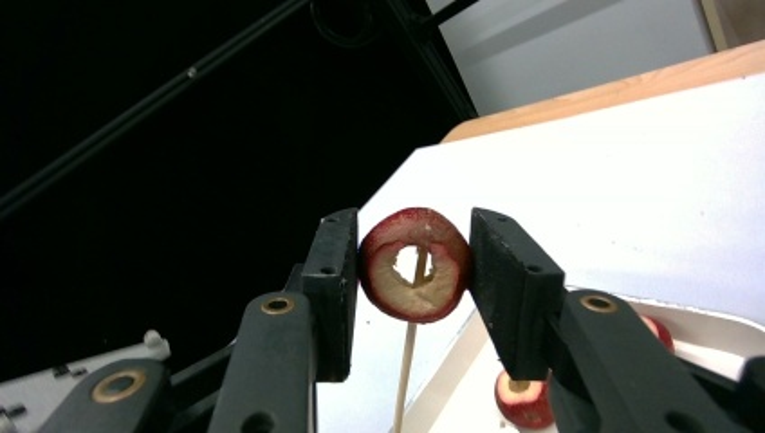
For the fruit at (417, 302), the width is 25 mm.
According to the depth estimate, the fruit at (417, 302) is 83 mm from the camera.
